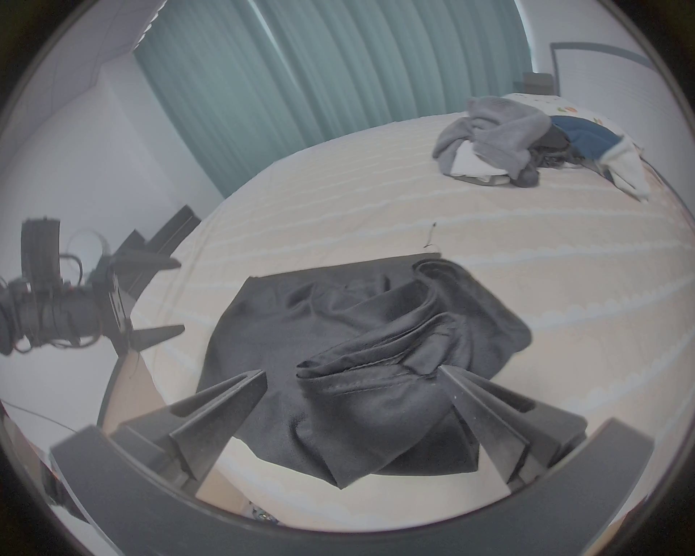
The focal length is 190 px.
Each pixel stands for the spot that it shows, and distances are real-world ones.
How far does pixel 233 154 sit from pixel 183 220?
967 millimetres

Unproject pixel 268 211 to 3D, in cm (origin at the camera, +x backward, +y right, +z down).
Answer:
(-49.2, -22.4, -18.9)

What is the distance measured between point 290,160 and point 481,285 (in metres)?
1.24

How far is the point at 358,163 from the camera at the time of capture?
50.5 cm

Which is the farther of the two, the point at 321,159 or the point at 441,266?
the point at 321,159

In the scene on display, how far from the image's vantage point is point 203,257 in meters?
0.47

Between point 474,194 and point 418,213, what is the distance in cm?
10.2

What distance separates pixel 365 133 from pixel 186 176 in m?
2.17

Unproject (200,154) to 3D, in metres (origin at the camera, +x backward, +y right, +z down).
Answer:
(-1.612, -1.749, -1.468)

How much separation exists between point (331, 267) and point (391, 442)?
19.0 centimetres

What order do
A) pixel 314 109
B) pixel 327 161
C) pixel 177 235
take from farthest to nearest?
1. pixel 177 235
2. pixel 314 109
3. pixel 327 161

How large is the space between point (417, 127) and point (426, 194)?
658 millimetres

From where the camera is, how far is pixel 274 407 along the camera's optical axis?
13.7 cm

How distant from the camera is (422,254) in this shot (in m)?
0.19

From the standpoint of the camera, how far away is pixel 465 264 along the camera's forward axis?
0.18 metres

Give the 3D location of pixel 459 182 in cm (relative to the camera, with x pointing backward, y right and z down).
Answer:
(-27.5, 19.5, -16.6)

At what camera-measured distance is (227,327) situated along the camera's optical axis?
0.22 m

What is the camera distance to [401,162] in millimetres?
406

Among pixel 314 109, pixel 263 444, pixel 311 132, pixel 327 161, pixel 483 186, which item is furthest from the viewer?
pixel 311 132

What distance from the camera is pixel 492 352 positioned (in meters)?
0.11

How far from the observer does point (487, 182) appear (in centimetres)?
24.3

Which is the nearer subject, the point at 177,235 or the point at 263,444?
the point at 263,444
